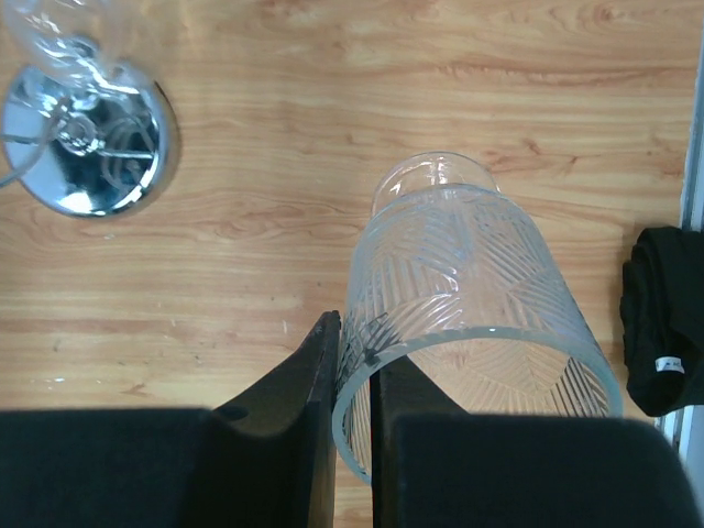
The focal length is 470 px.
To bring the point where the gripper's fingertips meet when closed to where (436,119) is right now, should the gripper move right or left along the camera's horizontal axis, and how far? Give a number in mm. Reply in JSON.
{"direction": "right", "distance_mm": 72}

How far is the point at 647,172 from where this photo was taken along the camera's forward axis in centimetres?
40.4

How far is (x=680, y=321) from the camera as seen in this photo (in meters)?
0.350

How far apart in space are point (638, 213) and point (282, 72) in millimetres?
340

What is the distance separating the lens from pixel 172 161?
16.60 inches

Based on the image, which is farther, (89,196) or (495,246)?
(89,196)

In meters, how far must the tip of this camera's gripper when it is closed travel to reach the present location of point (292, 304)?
0.300

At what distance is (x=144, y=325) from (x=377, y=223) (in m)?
0.380

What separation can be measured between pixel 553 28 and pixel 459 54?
8.3cm

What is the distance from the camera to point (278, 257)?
17.21 inches

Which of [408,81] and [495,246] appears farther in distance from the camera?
[408,81]

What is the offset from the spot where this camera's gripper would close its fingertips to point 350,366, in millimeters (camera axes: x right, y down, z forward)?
(-2, 4, -45)

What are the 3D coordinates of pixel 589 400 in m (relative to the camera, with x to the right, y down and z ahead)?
(0.060, 0.034, 0.115)

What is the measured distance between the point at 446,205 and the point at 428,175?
0.053 metres

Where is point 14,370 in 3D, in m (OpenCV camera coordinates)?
(-0.323, 0.102, 0.469)

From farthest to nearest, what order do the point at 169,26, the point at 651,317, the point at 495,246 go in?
the point at 169,26
the point at 651,317
the point at 495,246

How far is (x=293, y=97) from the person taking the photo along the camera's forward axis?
412 millimetres

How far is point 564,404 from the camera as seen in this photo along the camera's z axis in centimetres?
12.3

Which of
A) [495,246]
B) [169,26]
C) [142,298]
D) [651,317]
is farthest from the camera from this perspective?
[142,298]

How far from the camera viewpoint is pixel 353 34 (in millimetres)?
400

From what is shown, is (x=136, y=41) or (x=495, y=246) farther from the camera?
(x=136, y=41)

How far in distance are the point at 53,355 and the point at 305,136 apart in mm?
319

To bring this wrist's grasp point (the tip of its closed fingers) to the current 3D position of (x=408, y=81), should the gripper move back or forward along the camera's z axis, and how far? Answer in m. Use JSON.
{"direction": "forward", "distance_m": 0.255}

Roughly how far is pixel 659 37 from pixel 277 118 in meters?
0.334

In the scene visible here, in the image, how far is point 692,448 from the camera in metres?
0.478

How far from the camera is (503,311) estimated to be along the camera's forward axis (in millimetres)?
99

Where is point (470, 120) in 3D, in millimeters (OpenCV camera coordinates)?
(103, -125, 406)
